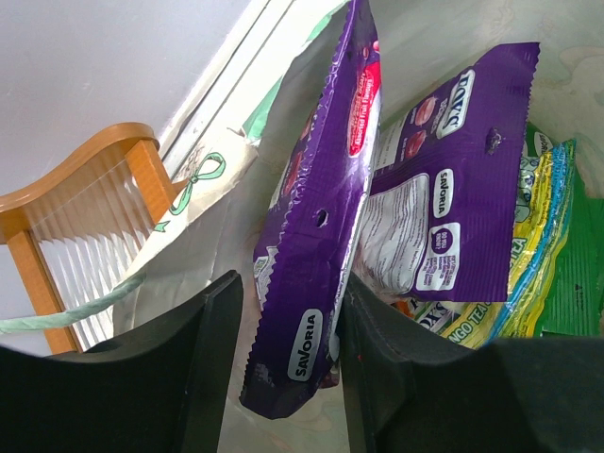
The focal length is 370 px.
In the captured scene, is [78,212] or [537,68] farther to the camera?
[78,212]

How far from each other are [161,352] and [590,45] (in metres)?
0.19

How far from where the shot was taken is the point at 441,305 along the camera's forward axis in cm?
19.0

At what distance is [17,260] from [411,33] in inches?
11.68

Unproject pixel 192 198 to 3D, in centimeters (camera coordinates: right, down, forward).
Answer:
(-3.9, -1.1, 12.6)

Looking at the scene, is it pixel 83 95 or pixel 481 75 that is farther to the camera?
pixel 83 95

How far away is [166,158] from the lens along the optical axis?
416 millimetres

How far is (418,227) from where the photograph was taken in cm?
17.0

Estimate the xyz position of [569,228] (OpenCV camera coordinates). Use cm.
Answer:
(12.2, -0.1, 16.9)

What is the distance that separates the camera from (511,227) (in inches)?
5.52

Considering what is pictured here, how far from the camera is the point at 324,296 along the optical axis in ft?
0.36

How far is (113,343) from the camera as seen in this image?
7.7 centimetres

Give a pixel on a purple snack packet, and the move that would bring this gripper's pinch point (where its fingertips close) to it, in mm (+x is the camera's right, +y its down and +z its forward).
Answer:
(321, 217), offset (12, -23, -41)

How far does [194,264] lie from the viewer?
155mm

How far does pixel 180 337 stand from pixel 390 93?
17.5cm

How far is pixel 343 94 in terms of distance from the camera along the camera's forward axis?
11.0cm

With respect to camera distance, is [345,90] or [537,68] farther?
[537,68]
